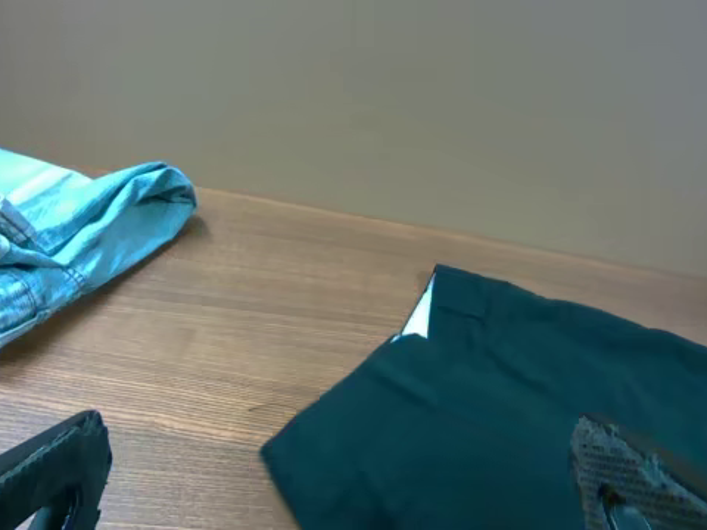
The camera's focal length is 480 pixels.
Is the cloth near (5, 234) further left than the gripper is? yes
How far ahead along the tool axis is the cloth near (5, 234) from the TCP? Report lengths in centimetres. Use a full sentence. Projected onto the approach axis, the distance from the fingertips to the cloth near (5, 234) comes to 21.5cm.
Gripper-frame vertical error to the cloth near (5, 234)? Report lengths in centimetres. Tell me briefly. Move the gripper 4.5cm down.
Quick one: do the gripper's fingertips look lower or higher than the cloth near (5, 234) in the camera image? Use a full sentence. In the camera image, the gripper's fingertips appear lower than the cloth near (5, 234).
